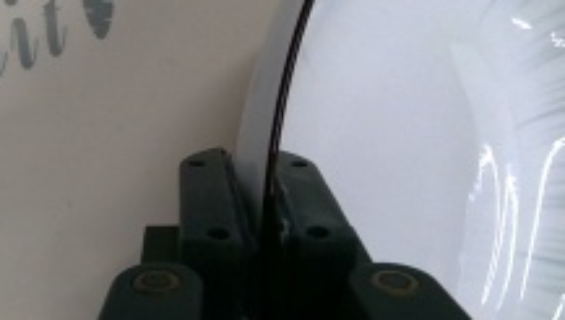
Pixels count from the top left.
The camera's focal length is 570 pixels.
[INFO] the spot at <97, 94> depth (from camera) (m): 0.140
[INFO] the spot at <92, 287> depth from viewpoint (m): 0.139
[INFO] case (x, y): Not in frame
